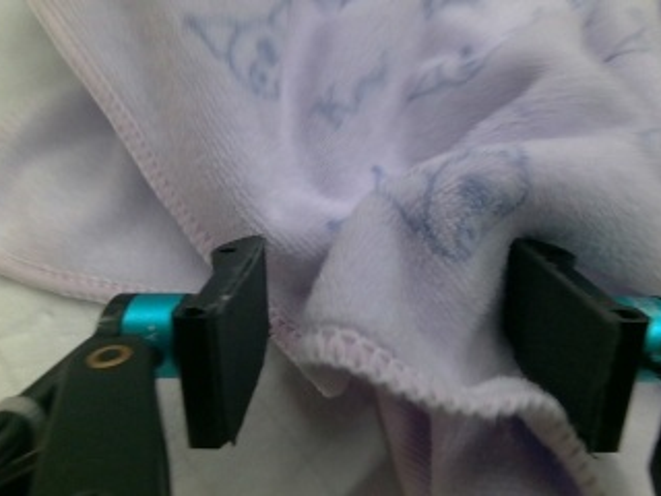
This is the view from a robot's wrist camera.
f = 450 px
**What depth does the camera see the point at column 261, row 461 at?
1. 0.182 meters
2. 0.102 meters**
2

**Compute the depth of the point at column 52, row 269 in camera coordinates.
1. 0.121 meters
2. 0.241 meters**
1

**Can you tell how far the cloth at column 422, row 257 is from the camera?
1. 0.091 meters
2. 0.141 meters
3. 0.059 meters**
1

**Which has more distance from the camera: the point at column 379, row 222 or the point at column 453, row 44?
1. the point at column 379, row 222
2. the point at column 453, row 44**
2

